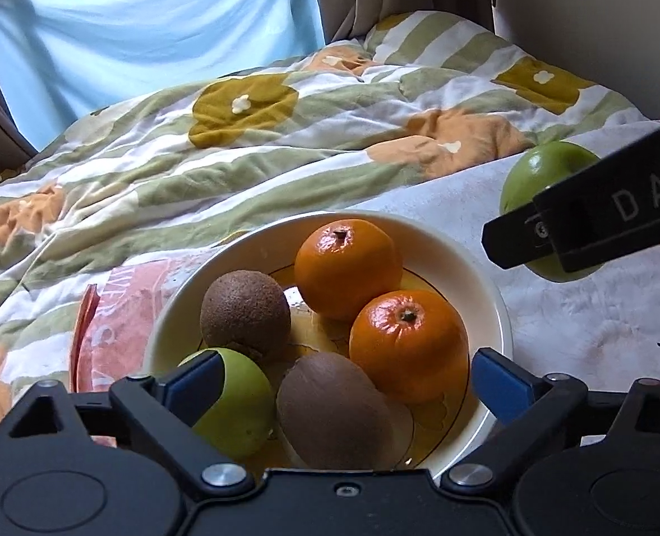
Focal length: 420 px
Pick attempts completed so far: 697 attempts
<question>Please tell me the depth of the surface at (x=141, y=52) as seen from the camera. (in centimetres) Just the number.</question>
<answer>119.5</answer>
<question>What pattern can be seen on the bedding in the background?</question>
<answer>The bedding has green and white stripes with large flowers in mustard yellow and orange.</answer>
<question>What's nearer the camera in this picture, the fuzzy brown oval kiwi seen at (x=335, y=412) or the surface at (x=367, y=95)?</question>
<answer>fuzzy brown oval kiwi seen at (x=335, y=412)</answer>
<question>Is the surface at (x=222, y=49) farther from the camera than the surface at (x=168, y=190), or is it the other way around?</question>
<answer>surface at (x=222, y=49)</answer>
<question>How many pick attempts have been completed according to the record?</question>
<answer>697 attempts</answer>
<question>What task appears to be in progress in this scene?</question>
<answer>Picking or sorting fruit</answer>
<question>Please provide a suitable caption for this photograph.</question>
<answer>A robotic gripper is positioned over a bowl of assorted fruit beside a patterned bedspread.</answer>
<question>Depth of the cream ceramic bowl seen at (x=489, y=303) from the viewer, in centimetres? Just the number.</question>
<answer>21.0</answer>
